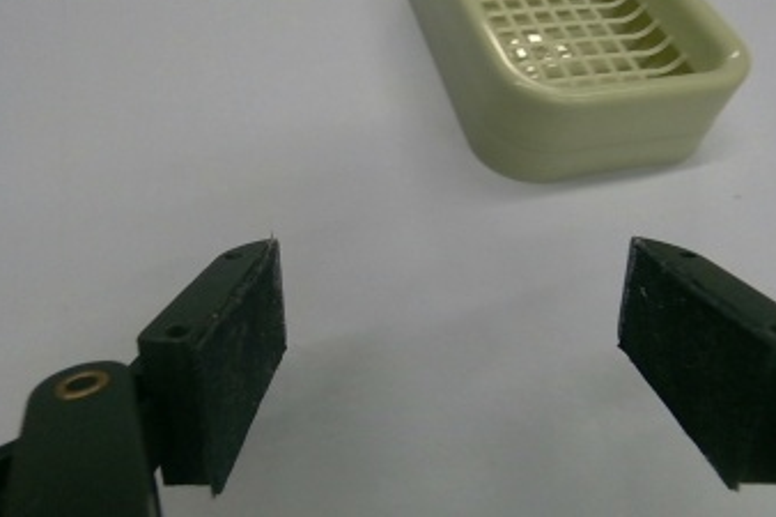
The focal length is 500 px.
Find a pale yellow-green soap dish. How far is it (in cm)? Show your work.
Location: (593, 63)
Endpoints: (441, 73), (747, 73)
Apparent span = 747 − 441 = 306 px
Physical span ≈ 9.4 cm
Depth = focal length × physical span / apparent span = 500 × 9.4 / 306 = 15.4 cm
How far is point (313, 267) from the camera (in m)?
0.135
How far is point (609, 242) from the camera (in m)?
0.148
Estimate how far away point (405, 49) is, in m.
0.192
